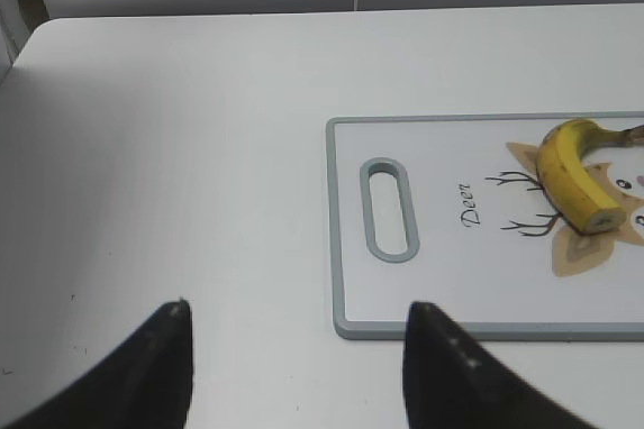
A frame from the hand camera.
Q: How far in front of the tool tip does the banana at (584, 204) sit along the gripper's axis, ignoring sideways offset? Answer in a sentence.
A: The fingertips would come level with the banana at (584, 204) after a forward move of 28.2 centimeters.
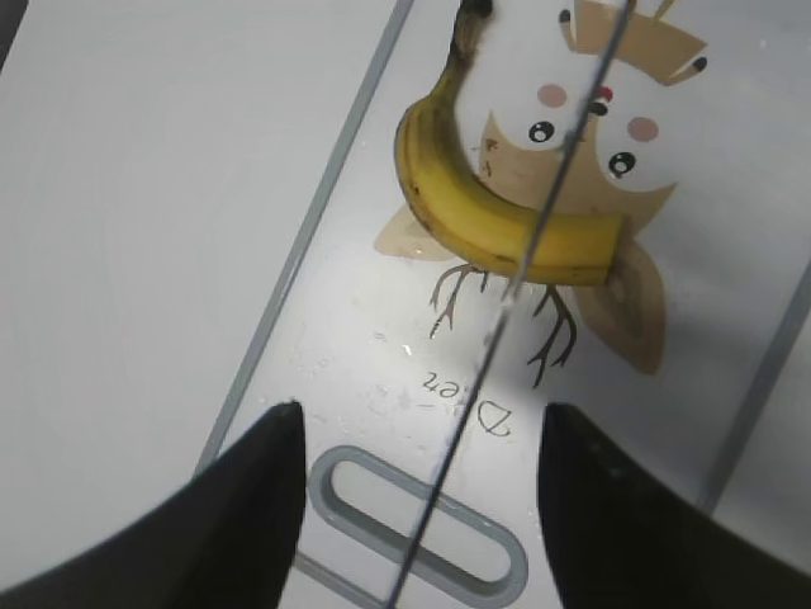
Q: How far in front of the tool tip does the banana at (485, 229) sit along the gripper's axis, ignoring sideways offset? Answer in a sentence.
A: The fingertips would come level with the banana at (485, 229) after a forward move of 15.3 centimeters.
